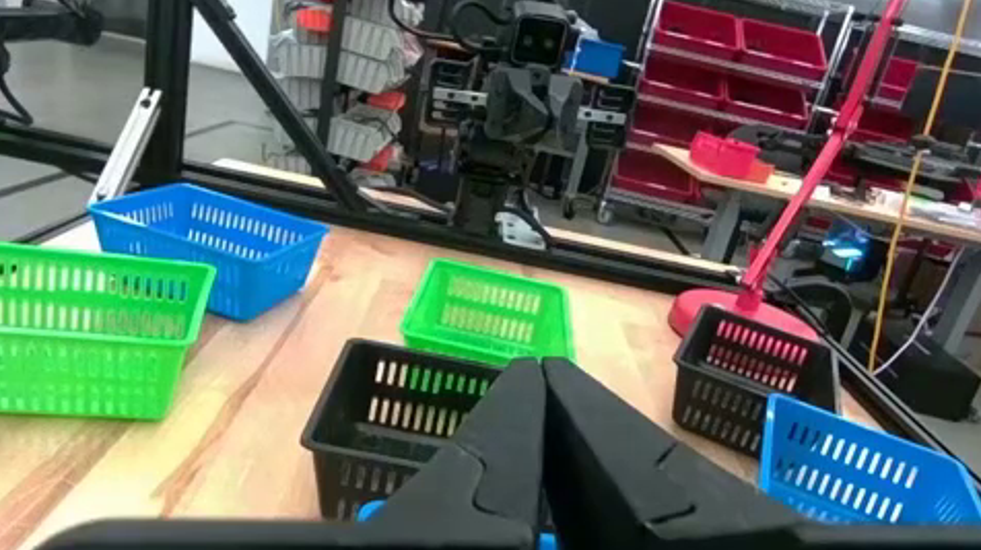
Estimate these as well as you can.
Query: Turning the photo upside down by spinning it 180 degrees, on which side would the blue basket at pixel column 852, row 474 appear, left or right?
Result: left
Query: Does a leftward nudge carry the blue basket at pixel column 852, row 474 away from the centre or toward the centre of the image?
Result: toward the centre
